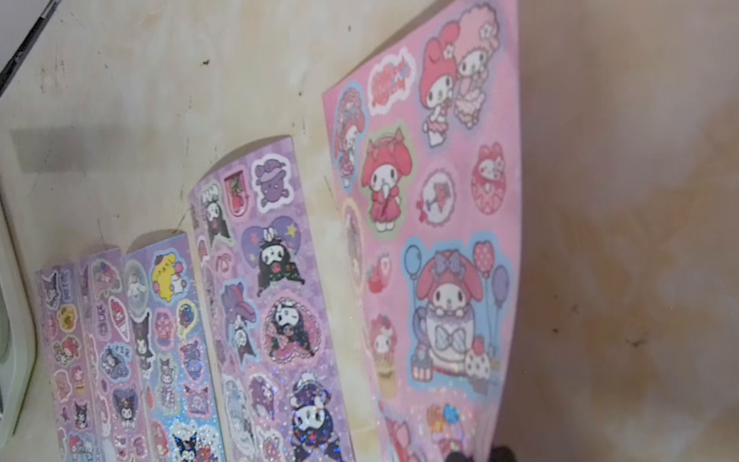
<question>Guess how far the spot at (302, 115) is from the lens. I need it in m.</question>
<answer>0.174</answer>
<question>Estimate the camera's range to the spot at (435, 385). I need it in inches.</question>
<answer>5.3</answer>
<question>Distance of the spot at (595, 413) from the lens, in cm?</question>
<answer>10.3</answer>
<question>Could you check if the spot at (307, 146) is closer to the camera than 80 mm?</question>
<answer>nope</answer>
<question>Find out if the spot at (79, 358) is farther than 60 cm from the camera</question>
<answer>nope</answer>
